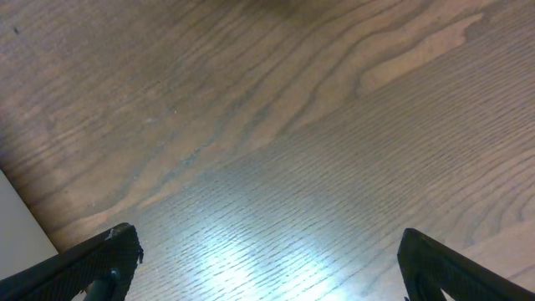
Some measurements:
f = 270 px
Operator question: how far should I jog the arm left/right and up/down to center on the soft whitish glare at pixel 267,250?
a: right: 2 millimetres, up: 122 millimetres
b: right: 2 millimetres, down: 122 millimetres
b: right: 2 millimetres, down: 122 millimetres
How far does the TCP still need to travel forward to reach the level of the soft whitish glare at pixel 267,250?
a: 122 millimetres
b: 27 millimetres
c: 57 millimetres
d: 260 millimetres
a: 122 millimetres
